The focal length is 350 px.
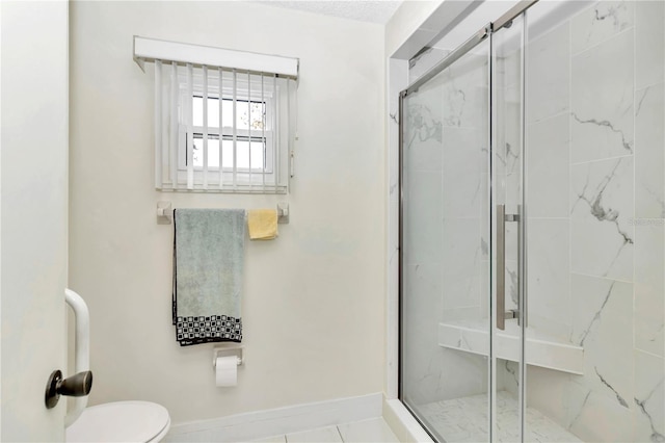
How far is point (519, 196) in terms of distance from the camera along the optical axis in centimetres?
123

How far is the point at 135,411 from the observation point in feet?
4.81

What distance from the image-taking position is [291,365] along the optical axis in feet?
6.05

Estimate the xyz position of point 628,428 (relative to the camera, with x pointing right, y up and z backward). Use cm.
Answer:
(120, -84, -141)

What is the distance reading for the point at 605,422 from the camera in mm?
1497

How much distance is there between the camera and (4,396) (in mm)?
462

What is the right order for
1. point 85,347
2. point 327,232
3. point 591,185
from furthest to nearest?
point 327,232 > point 591,185 > point 85,347

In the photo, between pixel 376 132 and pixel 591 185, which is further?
pixel 376 132

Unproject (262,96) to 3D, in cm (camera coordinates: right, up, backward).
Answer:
(-35, 63, -175)

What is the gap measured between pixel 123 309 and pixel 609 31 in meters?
2.39

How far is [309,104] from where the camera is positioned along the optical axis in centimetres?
185

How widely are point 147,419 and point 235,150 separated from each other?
48.0 inches

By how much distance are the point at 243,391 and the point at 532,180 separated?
169cm

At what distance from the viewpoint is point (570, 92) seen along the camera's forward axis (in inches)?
59.5

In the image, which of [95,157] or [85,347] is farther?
[95,157]

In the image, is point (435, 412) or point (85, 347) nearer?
point (85, 347)

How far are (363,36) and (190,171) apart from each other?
1.18 m

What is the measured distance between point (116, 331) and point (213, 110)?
3.74 ft

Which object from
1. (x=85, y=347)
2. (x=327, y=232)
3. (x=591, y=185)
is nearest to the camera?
(x=85, y=347)

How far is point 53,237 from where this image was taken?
0.65 metres

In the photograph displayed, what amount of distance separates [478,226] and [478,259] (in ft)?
0.43

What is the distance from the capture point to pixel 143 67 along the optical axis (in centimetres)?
162

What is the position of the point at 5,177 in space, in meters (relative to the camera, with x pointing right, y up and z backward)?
(-0.44, 0.06, -0.47)
